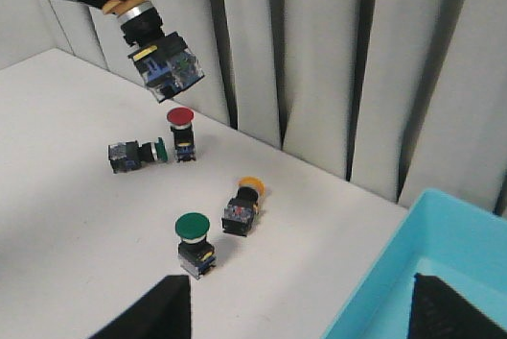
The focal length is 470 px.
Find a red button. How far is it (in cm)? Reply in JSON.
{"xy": [180, 115], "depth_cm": 68.1}
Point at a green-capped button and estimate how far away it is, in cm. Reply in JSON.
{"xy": [193, 225], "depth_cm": 53.1}
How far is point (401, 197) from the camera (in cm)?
66.9
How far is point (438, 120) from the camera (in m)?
0.54
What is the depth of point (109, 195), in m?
0.66
